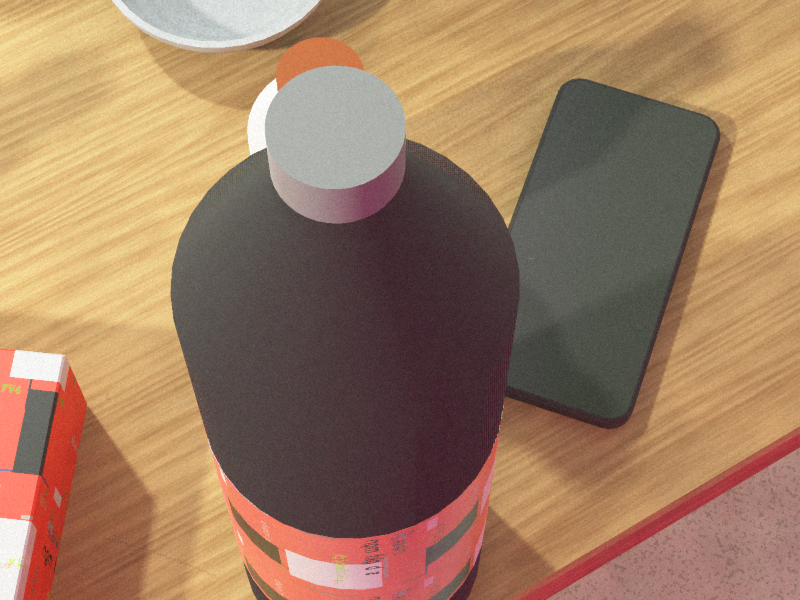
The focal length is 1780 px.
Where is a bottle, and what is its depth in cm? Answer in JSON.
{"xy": [349, 348], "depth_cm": 41.2}
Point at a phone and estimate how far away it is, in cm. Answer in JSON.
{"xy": [602, 246], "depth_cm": 70.2}
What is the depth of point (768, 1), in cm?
75.8
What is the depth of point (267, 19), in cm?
74.8
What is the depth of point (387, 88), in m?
0.381
